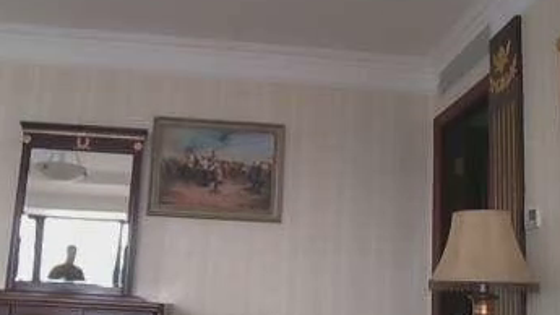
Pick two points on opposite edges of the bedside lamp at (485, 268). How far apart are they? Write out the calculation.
Real size ≈ 41.7 cm
Opposite edges: (472, 308), (506, 211)
Apparent size = √((506 − 472)² + (308 − 211)²) = 103 px
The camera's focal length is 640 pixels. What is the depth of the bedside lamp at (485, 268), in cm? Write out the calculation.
Depth = focal length × real size ÷ apparent size = 640 × 41.7 ÷ 103 = 259.1 cm
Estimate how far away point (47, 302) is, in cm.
319.4
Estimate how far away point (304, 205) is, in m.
3.879
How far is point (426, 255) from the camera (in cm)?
388.4
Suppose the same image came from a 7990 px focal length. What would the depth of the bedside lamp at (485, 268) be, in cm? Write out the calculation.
Depth = focal length × real size ÷ apparent size = 7990 × 41.7 ÷ 103 = 3234.8 cm
